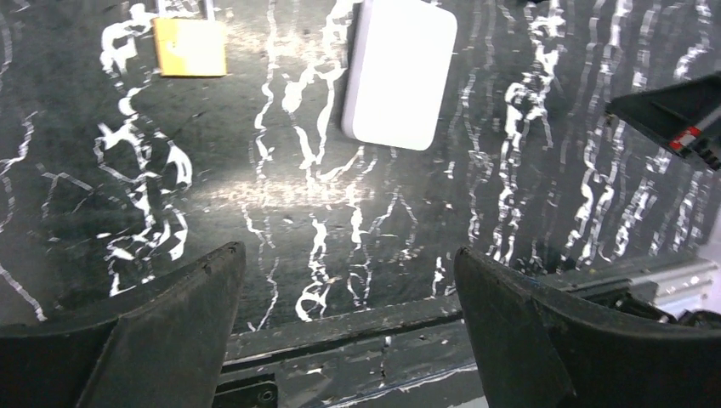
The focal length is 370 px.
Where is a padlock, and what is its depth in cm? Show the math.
Pixel: (189, 38)
Edge pixels: (155, 38), (224, 38)
Apparent span = 224 - 155 = 69 px
True span ~ 3.8 cm
Depth = focal length * true span / apparent span = 370 * 3.8 / 69 = 20.4 cm
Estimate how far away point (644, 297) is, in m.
0.572
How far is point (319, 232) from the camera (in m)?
0.298
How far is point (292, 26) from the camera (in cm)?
24.7
